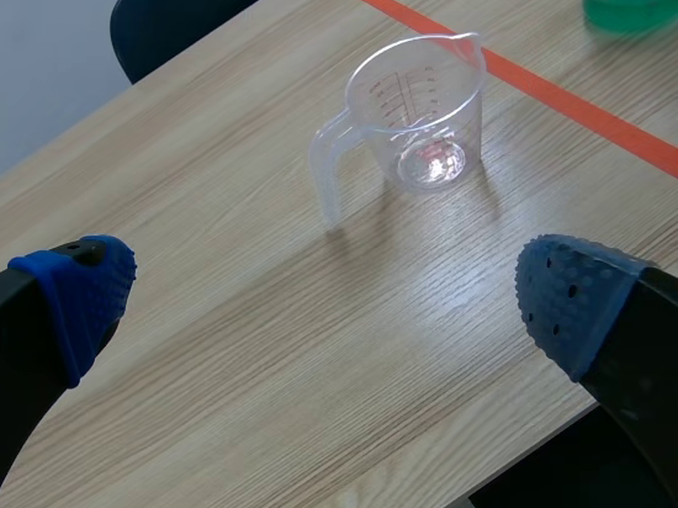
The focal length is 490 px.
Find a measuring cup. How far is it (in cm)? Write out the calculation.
Pixel: (413, 95)
Opposite edges: (374, 54), (424, 187)
Apparent span = √((424 - 374)² + (187 - 54)²) = 142 px
True span ≈ 10.4 cm
Distance = focal length · true span / apparent span = 490 · 10.4 / 142 = 35.9 cm
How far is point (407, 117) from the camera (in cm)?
38.7
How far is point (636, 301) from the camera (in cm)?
7.3
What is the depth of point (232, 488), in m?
0.303
